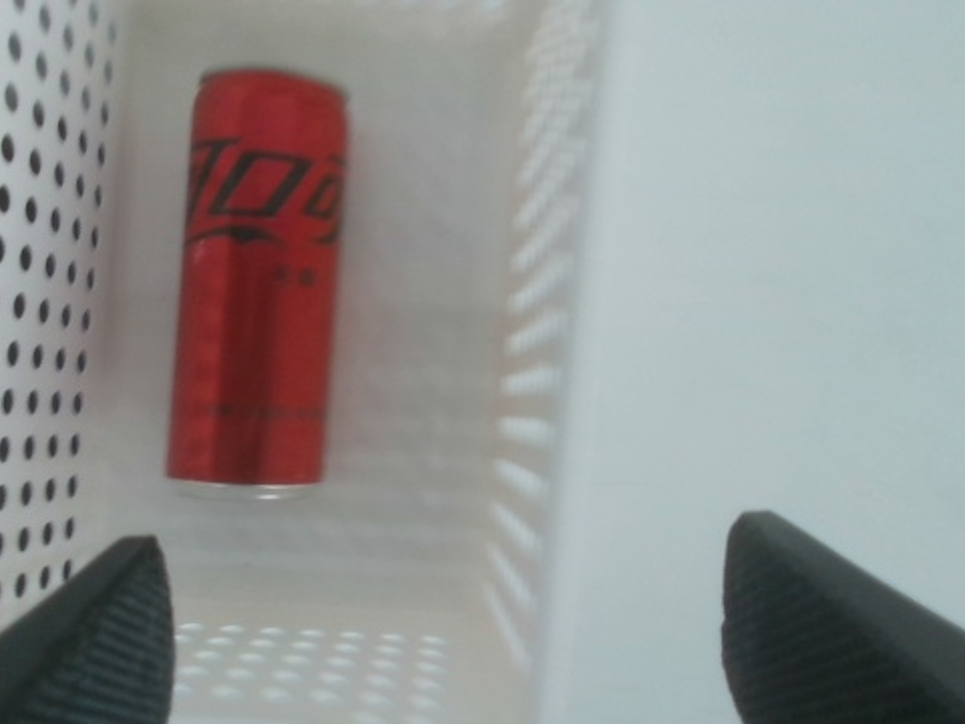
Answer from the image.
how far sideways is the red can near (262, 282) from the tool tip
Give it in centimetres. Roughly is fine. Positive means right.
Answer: -5
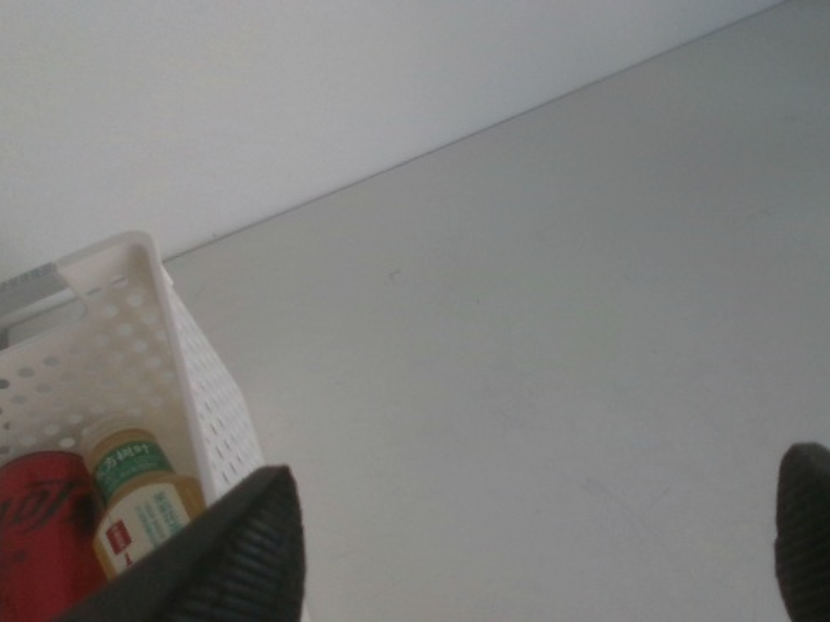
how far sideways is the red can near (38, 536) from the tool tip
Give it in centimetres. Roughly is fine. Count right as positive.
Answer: -26
